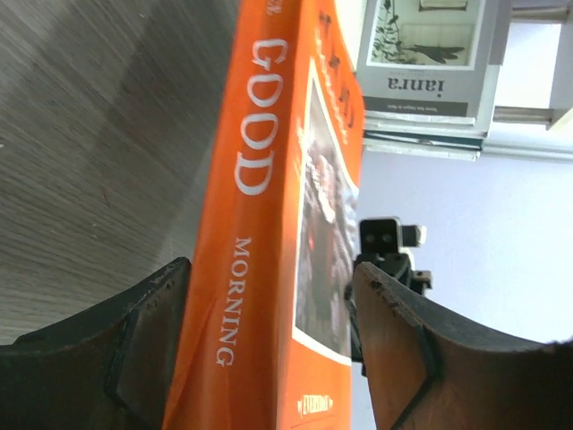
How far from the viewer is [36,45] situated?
0.568ft

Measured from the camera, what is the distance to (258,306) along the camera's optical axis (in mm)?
122

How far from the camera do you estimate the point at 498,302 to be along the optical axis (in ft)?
2.720

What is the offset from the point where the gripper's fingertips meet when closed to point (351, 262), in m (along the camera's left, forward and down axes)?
(-0.054, 0.139, 0.016)

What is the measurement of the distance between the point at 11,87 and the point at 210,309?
0.449 ft

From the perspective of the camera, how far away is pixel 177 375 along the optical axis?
11.4 cm

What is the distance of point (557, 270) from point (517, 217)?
136 millimetres

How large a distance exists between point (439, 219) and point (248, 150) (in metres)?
0.875

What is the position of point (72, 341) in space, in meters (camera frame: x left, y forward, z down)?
(0.037, 0.065, 0.022)

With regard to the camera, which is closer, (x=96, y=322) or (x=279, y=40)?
(x=96, y=322)

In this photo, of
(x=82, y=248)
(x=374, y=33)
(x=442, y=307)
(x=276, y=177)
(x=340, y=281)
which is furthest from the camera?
(x=374, y=33)

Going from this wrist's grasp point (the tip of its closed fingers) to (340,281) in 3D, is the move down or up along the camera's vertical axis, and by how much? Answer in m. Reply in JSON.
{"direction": "down", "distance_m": 0.024}

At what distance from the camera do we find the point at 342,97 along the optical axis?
10.30 inches

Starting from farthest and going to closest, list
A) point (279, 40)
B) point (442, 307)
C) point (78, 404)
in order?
1. point (279, 40)
2. point (442, 307)
3. point (78, 404)

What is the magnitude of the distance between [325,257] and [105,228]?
5.21 inches

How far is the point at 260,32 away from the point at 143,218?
0.152 meters

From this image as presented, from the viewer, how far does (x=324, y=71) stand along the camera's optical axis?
0.216m

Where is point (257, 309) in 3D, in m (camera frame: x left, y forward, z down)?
(0.009, 0.122, 0.030)

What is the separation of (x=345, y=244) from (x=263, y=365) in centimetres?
15.9

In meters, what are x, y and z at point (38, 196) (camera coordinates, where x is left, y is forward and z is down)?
(0.122, 0.185, -0.009)

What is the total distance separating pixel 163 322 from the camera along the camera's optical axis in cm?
10.6

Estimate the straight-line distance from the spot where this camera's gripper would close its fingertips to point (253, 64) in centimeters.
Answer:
8.1

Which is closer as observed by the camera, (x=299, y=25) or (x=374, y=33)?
(x=299, y=25)

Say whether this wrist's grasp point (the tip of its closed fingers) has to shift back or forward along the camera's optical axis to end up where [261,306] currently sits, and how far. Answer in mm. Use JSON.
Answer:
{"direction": "back", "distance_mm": 27}

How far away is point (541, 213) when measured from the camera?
87.5 cm

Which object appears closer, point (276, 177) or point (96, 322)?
point (96, 322)

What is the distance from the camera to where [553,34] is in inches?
24.21
